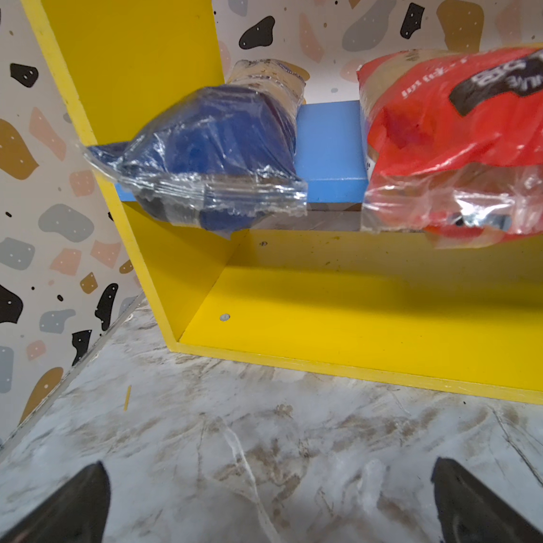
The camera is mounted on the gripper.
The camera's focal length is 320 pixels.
<question>how far ahead of the gripper tips is the blue-ended bag seen at (205, 167) along its axis</question>
<answer>6.6 cm</answer>
<question>Lining up with the blue-ended bag seen at (205, 167) — what's the left/right and up/down move for the gripper?</question>
<answer>left: 2.4 cm and up: 7.5 cm</answer>
